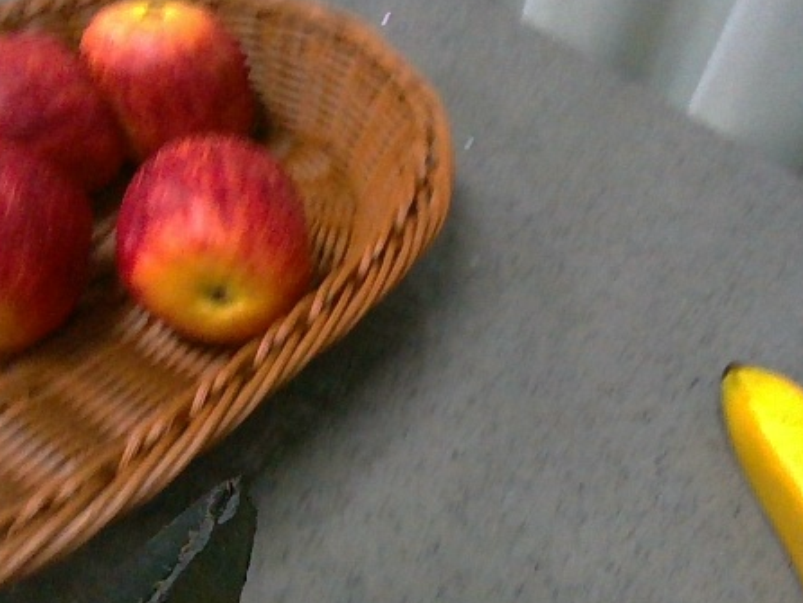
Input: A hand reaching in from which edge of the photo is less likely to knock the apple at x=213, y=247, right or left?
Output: right
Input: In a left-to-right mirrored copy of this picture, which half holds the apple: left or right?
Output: right
